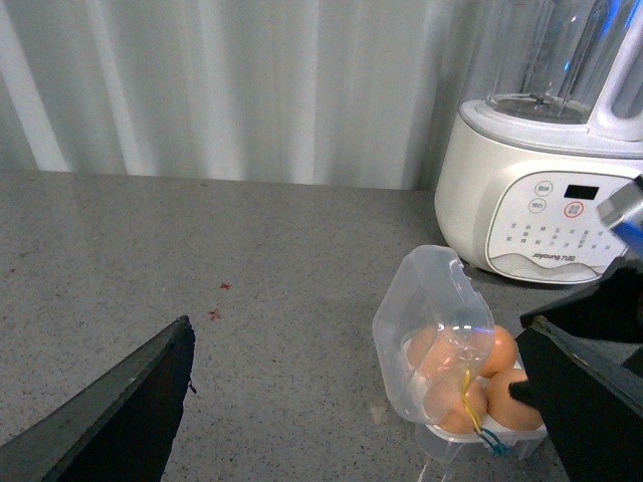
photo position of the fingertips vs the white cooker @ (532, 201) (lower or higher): Lower.
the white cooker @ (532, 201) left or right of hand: Right.
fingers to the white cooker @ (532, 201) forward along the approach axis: 12 inches.
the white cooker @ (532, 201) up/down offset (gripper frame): Down: 4 inches.
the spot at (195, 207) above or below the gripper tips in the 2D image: Above.
